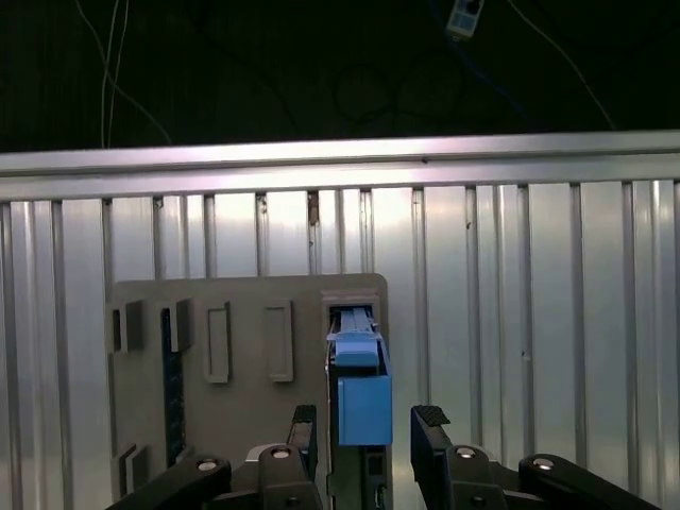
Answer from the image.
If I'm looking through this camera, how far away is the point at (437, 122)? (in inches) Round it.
45

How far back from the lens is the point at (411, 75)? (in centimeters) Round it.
114

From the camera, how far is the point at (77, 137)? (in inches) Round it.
46

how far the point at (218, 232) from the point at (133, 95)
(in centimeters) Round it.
106

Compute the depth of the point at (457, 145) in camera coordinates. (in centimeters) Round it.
32

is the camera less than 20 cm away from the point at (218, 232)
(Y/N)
N

